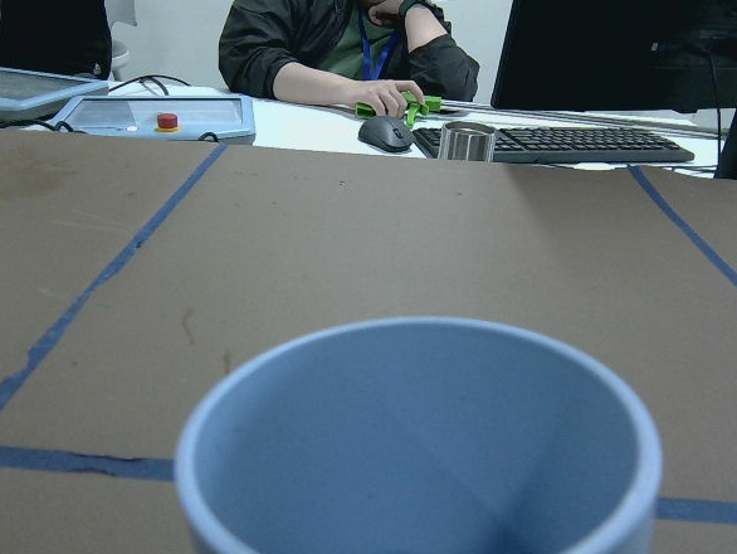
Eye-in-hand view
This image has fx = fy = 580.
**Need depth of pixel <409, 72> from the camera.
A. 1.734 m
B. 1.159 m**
B. 1.159 m

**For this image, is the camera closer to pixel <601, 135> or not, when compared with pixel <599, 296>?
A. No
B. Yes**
A. No

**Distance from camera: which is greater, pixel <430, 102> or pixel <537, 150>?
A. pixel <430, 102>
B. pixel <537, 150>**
A. pixel <430, 102>

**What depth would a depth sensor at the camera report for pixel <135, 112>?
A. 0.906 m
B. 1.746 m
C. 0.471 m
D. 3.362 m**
A. 0.906 m

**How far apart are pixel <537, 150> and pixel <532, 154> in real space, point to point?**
0.013 m

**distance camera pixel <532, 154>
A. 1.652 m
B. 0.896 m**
B. 0.896 m

